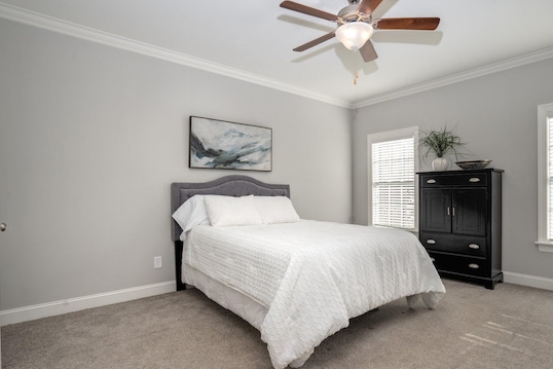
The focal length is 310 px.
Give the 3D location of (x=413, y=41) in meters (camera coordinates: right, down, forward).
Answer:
(1.41, -1.46, 3.21)

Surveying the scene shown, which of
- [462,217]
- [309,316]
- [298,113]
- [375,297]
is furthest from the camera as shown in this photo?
[298,113]

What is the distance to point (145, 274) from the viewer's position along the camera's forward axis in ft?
10.9

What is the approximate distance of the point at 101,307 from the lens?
9.84ft

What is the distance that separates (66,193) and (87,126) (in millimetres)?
653

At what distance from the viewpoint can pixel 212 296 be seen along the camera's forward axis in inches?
111

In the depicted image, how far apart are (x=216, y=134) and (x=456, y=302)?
124 inches

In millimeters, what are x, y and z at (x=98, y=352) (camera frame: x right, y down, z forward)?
(-1205, 1139, 2149)

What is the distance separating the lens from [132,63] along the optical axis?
11.0ft

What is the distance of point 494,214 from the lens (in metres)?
3.47

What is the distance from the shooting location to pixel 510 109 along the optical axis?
3.61m

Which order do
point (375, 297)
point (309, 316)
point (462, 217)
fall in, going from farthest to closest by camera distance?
point (462, 217) > point (375, 297) > point (309, 316)

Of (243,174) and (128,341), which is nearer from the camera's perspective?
(128,341)

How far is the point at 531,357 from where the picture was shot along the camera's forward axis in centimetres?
189

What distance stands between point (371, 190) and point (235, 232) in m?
3.05

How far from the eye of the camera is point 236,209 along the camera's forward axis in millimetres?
3414

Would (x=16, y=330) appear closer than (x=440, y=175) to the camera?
Yes

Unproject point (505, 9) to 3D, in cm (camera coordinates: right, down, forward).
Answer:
(193, -147, 262)

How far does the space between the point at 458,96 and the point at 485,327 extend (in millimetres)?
2977

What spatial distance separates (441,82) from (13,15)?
15.3ft

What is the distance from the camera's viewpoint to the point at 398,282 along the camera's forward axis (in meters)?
2.40

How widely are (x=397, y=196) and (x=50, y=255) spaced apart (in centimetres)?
433

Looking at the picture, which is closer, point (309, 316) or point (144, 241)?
point (309, 316)
